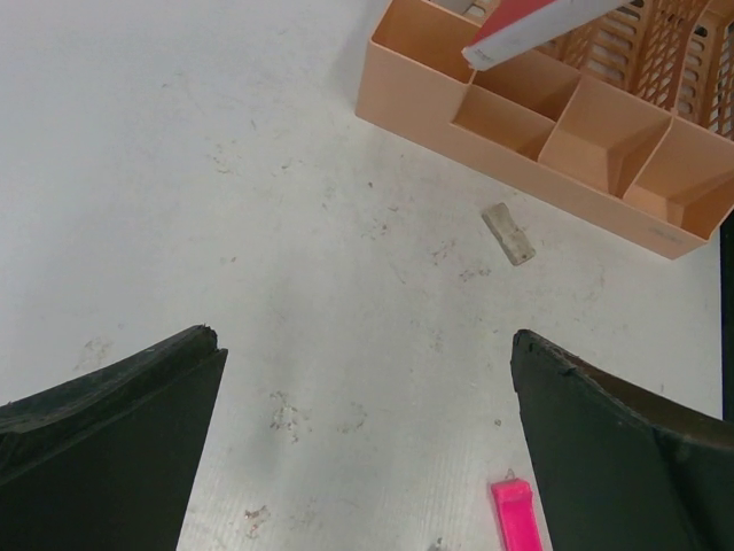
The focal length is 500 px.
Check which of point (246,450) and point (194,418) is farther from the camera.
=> Point (246,450)
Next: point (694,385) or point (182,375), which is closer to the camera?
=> Point (182,375)
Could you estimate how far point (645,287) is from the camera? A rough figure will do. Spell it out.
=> Forty-four centimetres
